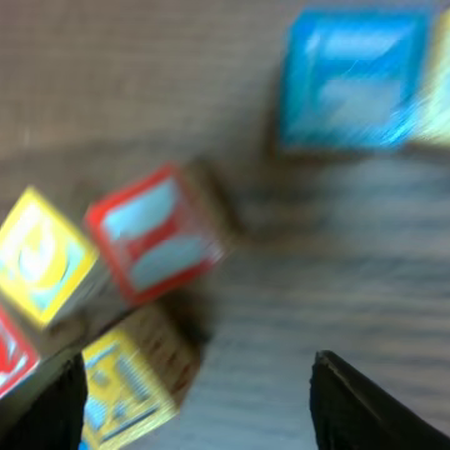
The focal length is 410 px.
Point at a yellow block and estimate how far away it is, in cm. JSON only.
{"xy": [140, 360], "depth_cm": 11.4}
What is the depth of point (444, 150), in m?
0.12
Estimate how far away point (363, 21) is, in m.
0.09
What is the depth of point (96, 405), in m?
0.12
